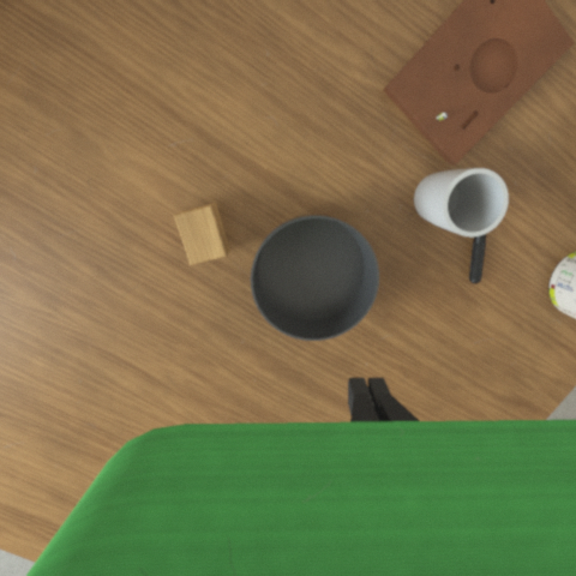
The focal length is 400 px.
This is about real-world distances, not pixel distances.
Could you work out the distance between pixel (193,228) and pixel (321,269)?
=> 12.6 centimeters
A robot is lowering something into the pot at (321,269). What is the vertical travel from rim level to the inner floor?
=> 4.1 centimeters
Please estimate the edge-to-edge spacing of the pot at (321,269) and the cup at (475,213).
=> 5.9 centimeters
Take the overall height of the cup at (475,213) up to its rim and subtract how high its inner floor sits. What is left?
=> 7.6 centimeters
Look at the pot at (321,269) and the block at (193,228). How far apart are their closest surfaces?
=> 2.5 centimeters
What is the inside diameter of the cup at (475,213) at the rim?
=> 4.6 centimeters
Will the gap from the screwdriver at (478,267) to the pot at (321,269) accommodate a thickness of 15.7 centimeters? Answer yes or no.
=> no
